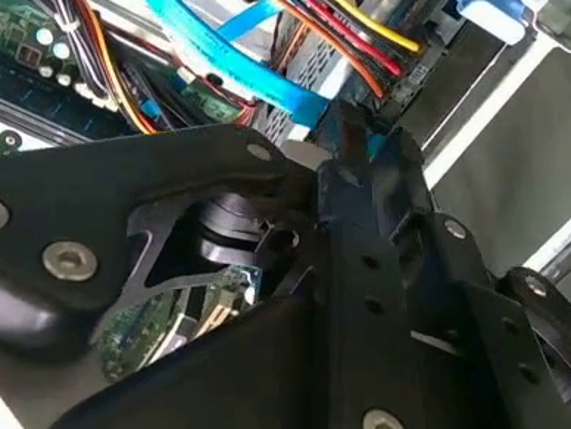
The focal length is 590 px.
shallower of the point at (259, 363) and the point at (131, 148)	point at (259, 363)
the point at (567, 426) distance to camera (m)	0.076
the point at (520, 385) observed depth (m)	0.080
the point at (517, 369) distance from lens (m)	0.083
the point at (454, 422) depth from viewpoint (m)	0.079
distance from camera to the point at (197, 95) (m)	0.262
